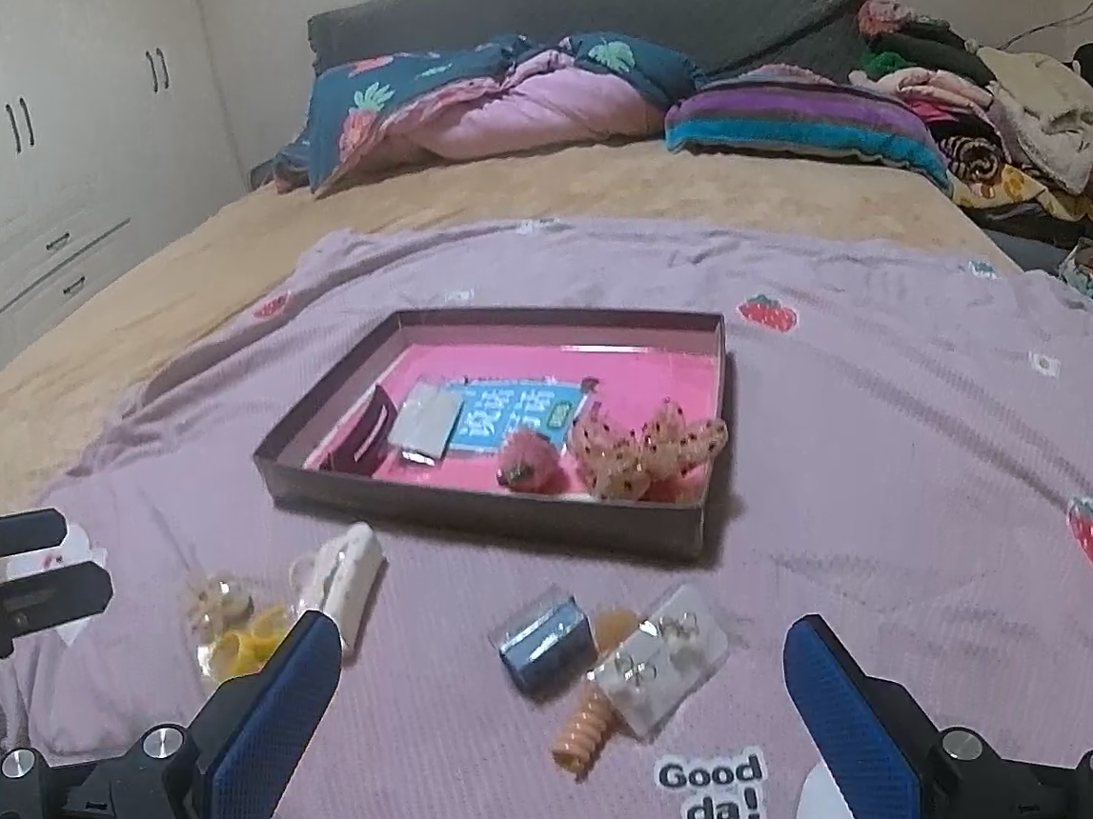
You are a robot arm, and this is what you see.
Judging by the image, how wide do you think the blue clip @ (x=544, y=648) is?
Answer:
about 47 mm
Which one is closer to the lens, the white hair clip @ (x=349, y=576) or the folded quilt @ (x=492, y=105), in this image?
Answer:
the white hair clip
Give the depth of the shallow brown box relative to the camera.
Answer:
about 328 mm
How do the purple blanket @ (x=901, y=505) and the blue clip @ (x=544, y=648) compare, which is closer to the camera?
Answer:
the blue clip
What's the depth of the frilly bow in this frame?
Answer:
about 331 mm
